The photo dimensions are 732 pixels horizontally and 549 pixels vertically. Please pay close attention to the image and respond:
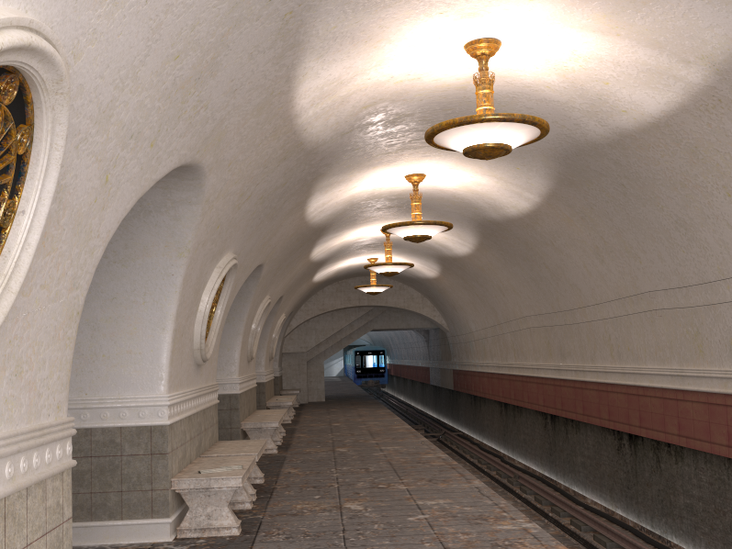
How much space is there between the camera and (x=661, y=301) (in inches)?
387

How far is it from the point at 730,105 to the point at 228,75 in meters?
3.97

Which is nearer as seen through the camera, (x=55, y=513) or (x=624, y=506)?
(x=55, y=513)

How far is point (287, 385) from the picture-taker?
88.4 ft

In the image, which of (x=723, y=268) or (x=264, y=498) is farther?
(x=264, y=498)

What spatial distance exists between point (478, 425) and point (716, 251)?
50.4 feet

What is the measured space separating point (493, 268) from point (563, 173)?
6582 mm

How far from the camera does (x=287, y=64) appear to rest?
5539 millimetres

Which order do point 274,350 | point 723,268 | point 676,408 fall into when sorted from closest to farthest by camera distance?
point 723,268, point 676,408, point 274,350

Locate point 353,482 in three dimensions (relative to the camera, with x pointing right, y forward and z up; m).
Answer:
(-0.15, 9.65, -2.48)

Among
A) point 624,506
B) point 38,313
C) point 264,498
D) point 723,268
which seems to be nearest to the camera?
point 38,313

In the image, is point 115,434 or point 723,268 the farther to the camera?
point 723,268

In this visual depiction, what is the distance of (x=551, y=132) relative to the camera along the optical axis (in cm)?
871

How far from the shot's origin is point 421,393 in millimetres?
36093

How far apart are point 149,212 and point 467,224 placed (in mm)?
8726

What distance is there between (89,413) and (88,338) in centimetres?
64

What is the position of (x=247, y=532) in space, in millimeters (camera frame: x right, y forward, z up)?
(-1029, 7024, -2245)

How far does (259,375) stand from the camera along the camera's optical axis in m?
18.8

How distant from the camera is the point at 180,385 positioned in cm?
760

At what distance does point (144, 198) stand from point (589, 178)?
5330mm

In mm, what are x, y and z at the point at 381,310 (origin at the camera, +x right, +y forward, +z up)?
(526, 27374, -1223)

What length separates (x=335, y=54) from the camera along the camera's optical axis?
5.97 meters

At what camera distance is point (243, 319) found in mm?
12837
